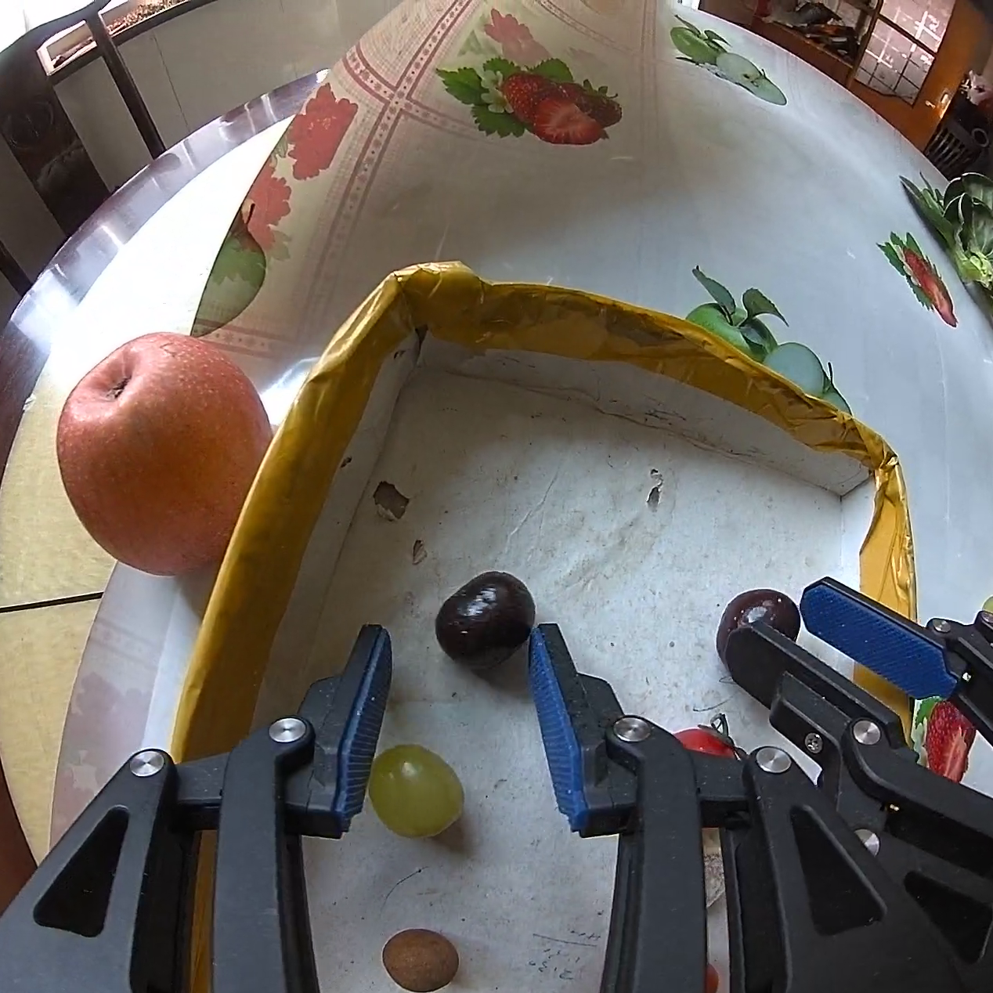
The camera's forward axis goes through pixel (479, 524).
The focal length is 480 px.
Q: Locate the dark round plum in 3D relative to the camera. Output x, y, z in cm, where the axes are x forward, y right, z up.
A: (12.0, 0.7, -2.6)
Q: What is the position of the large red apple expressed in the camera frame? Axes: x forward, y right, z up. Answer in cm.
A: (10.2, -7.4, 1.5)
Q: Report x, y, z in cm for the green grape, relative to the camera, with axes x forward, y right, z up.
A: (10.7, -1.0, -6.9)
